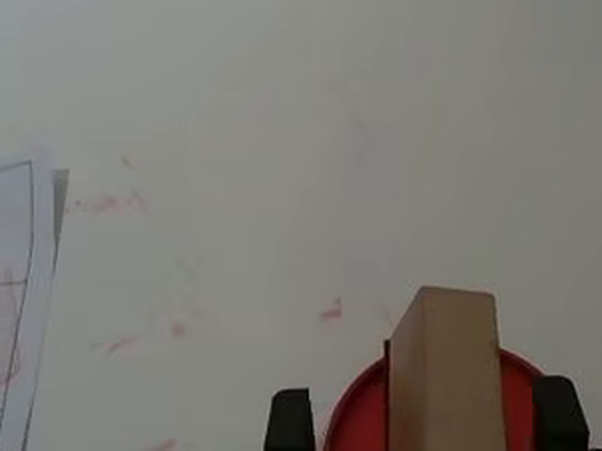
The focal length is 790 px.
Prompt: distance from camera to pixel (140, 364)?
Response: 9.3 in

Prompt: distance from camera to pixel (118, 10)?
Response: 12.1 in

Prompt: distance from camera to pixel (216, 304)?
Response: 9.7 in

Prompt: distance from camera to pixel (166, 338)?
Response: 9.5 in

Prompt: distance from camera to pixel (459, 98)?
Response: 11.1 in

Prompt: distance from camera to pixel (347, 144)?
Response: 10.8 in

